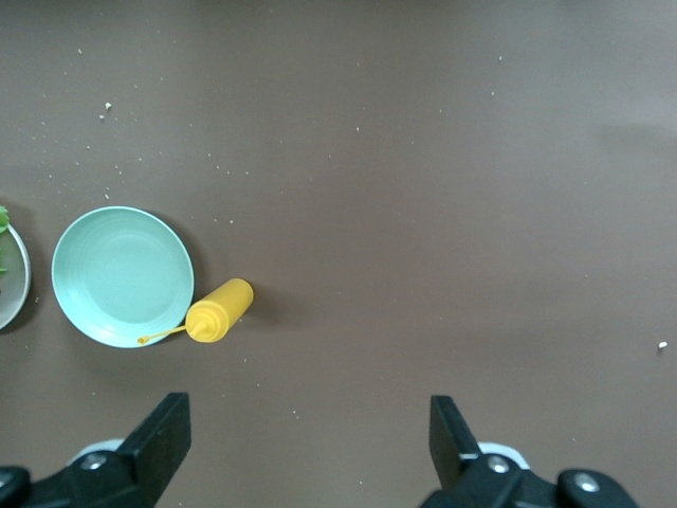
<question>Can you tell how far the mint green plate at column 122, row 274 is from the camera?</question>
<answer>58.1 cm.</answer>
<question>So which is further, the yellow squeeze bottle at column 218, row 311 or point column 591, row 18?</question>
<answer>Point column 591, row 18.</answer>
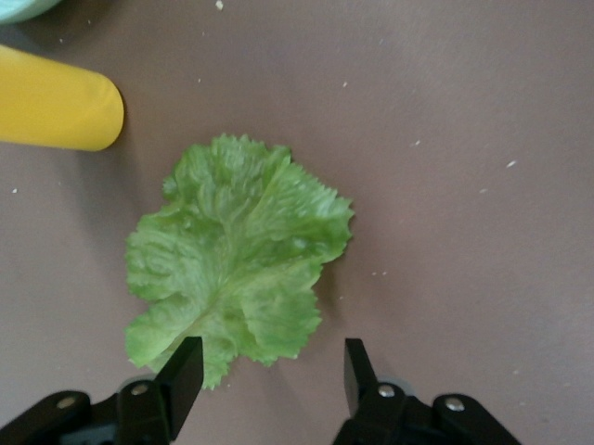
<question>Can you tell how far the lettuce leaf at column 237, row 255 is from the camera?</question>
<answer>19.3 cm.</answer>
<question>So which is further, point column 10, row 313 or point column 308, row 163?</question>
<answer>Point column 10, row 313.</answer>
